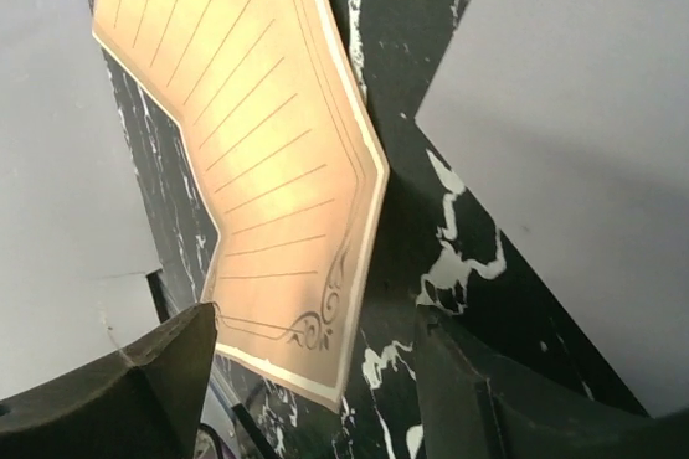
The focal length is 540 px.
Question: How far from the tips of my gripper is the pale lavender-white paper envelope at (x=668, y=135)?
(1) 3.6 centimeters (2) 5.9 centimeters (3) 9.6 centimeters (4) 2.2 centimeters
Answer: 3

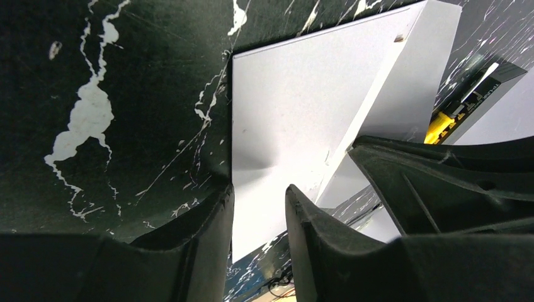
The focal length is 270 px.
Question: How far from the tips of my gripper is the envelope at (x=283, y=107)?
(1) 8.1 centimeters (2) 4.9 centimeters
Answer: 2

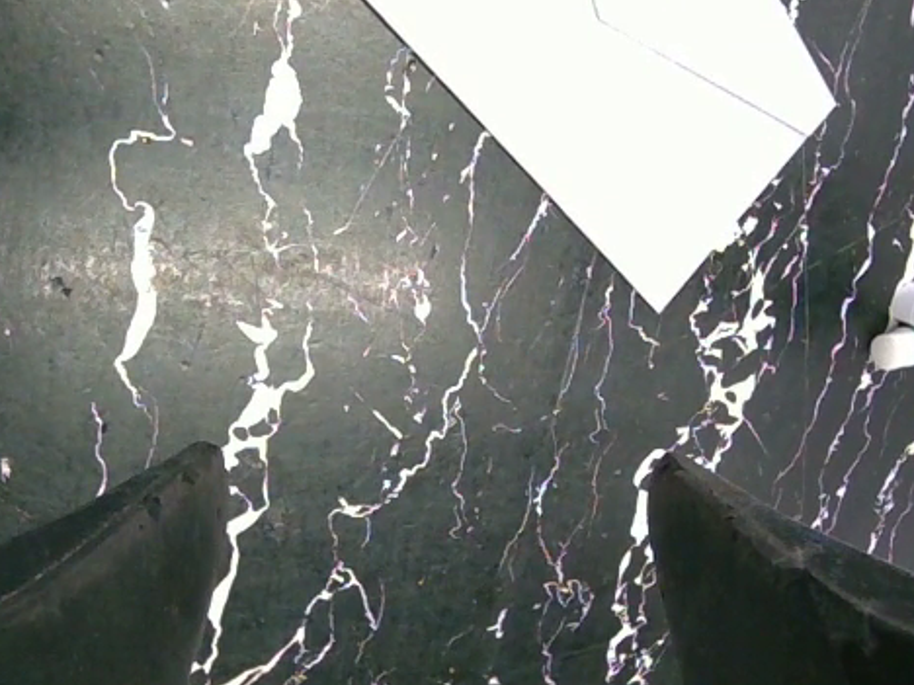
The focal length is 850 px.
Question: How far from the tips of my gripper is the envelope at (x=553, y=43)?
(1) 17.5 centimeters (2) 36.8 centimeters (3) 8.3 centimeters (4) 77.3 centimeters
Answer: 1

